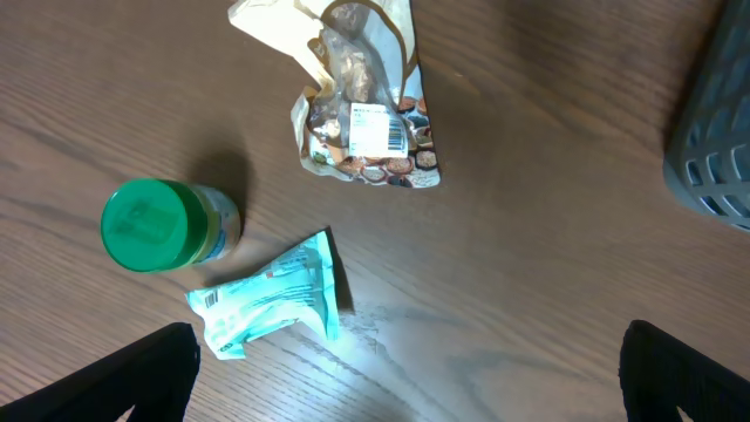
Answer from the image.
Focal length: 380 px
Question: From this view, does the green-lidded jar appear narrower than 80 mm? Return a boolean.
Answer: True

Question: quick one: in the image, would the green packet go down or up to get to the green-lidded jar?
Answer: Up.

